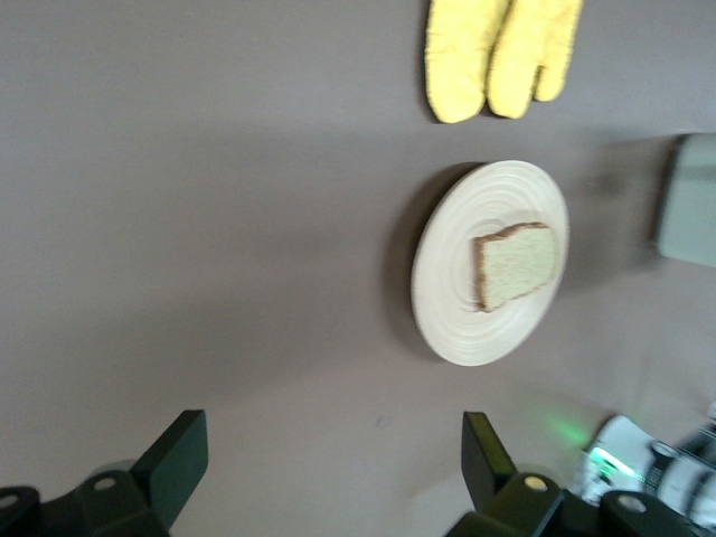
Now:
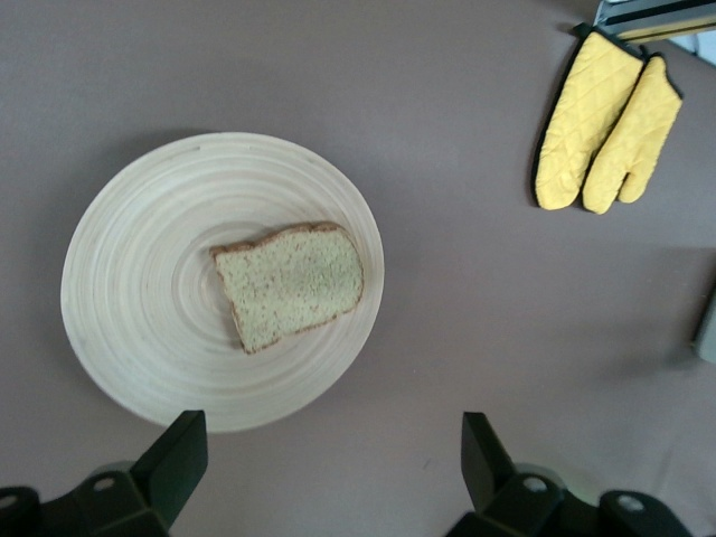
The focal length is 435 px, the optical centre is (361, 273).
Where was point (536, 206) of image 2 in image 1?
[436, 121]
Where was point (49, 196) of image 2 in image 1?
out of view
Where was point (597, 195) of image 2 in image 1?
[508, 97]
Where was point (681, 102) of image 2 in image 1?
out of view
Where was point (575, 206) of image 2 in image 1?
[484, 114]
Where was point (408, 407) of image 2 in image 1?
[340, 369]
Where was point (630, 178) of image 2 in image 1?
[543, 72]
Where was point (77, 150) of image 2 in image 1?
out of view
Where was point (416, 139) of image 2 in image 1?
[265, 65]
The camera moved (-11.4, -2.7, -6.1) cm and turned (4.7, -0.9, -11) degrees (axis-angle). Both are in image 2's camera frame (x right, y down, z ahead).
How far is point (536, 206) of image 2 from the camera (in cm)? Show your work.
In image 1: (436, 121)
Lens distortion: small
Corrected for the turn = (436, 121) rotated by (-4.7, 0.9, 11) degrees = (465, 177)
Shift in x = 465 − 536 = -71 px
Pixels from centre = 465 − 361 = 104 px
Depth = (focal length × move right − pixels from centre × move ahead) ÷ shift = (435 × (-11.4) − 104 × (-6.1)) ÷ (-71) = (-4959 − (-634.4)) ÷ (-71) = -4324.6 ÷ (-71) = 60.9 cm
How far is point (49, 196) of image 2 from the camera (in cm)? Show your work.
In image 1: out of view, so can't triangulate
Estimated depth ≈ 36.0 cm
